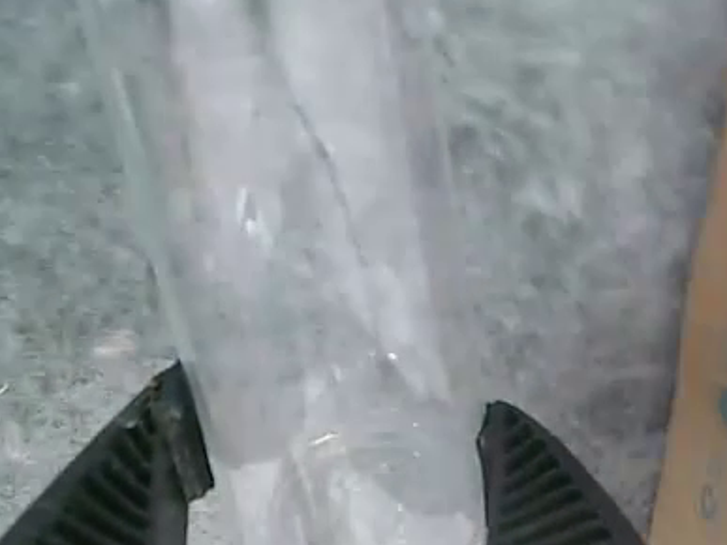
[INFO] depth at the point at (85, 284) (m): 0.171
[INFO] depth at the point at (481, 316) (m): 0.174
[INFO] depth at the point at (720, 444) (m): 0.160
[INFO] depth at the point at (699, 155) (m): 0.162
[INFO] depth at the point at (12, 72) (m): 0.155
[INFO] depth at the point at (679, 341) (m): 0.177
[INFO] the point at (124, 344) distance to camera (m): 0.176
